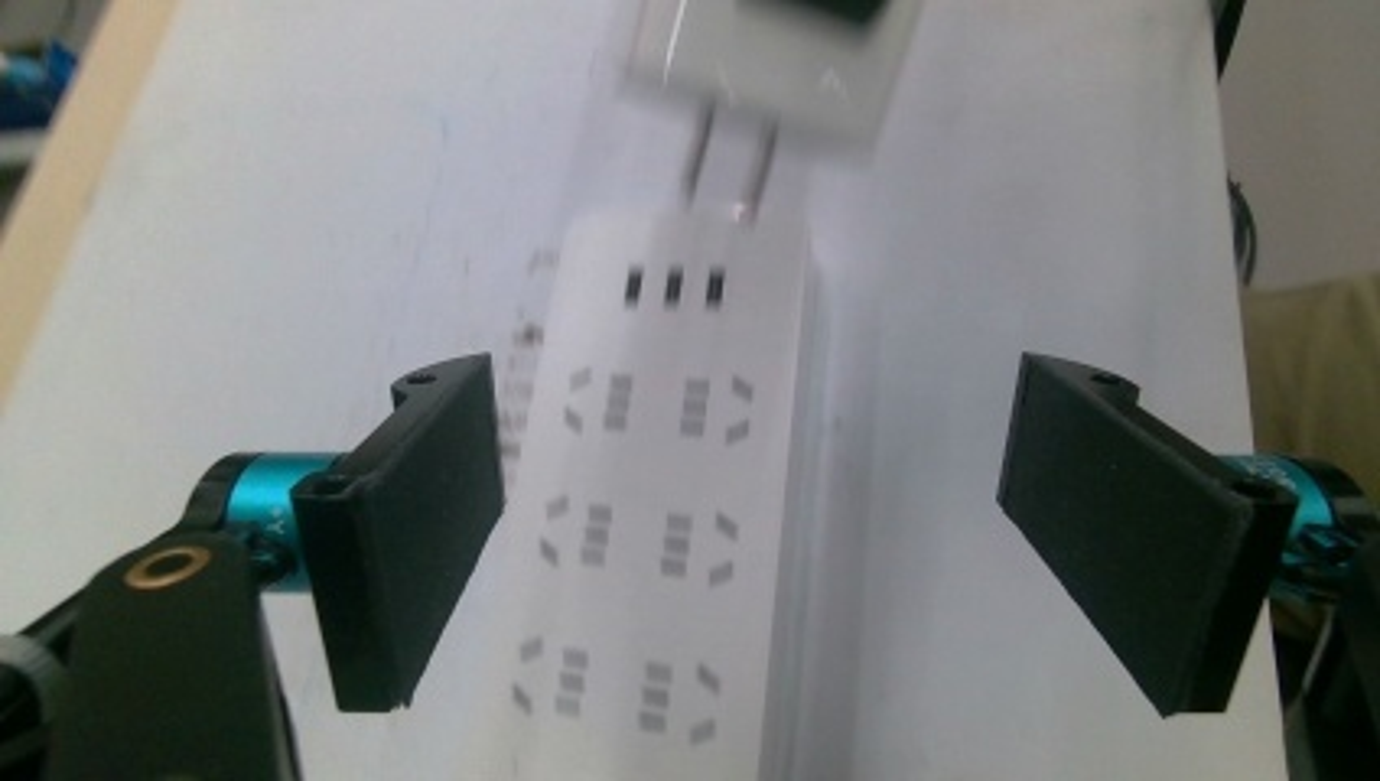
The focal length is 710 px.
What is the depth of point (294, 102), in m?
0.35
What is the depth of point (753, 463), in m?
0.21
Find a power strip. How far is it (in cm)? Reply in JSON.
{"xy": [639, 681], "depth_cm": 19.6}
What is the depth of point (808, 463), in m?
0.23
